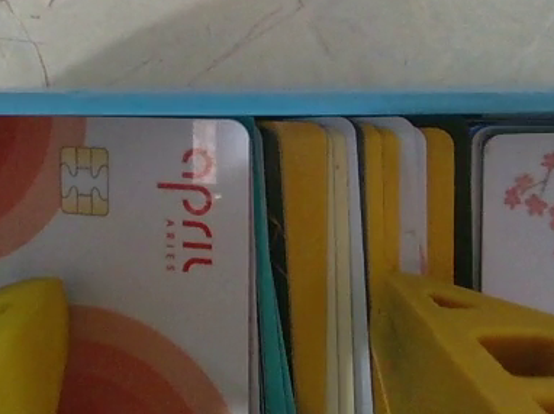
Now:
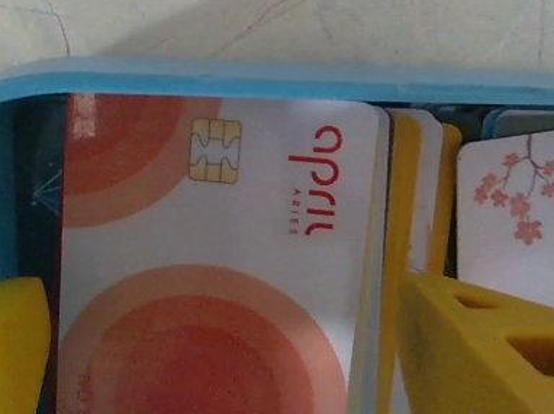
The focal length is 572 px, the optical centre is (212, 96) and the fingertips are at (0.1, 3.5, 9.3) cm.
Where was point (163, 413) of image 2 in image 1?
out of view
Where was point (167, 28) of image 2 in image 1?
[148, 49]
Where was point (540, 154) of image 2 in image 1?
out of view
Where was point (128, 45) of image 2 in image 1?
[108, 69]
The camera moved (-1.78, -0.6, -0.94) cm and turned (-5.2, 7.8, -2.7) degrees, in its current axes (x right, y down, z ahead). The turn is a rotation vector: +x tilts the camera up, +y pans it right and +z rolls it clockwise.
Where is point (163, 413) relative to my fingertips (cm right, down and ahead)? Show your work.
Match in image 1: out of view, so can't triangulate
Depth: about 9.8 cm
Right of the camera = (x - centre x) * depth / focal length = (163 - 212) * 9.8 / 572 = -0.8 cm
Down from the camera = (y - centre y) * depth / focal length = (413 - 96) * 9.8 / 572 = 5.4 cm
From the fingertips = (right, down, depth) - fingertips = (-0.8, 5.4, 9.8) - (0.1, 3.5, 9.3) = (-0.9, 1.9, 0.5) cm
Between the fingers? no
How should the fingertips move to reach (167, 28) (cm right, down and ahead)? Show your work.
Match in image 1: (148, 49)
Lens distortion: small
With the camera's turn undone = (148, 49) rotated by (5.2, -7.8, 2.7) degrees = (70, -11)
Shift in x = 70 - 167 = -97 px
Pixels from centre = 70 - 212 = -142 px
Depth = (focal length * move right - pixels from centre * move ahead) / shift = (572 * (-1.78) - (-142) * (-0.94)) / (-97) = (-1018.16 - 133.48) / (-97) = -1151.64 / (-97) = 11.9 cm
Right of the camera = (x - centre x) * depth / focal length = (167 - 212) * 11.9 / 572 = -0.9 cm
Down from the camera = (y - centre y) * depth / focal length = (28 - 96) * 11.9 / 572 = -1.4 cm
From the fingertips = (right, down, depth) - fingertips = (-0.9, -1.4, 11.9) - (0.1, 3.5, 9.3) = (-1.0, -4.9, 2.6) cm
Between the fingers? no
